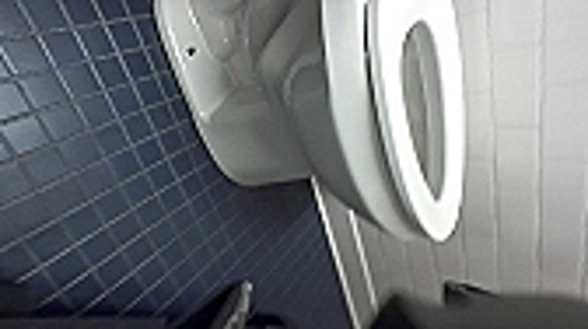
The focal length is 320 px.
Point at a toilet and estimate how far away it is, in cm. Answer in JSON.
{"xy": [320, 82], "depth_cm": 41.0}
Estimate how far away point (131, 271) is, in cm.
58.0
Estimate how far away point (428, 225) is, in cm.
47.1
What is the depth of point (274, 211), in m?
0.88
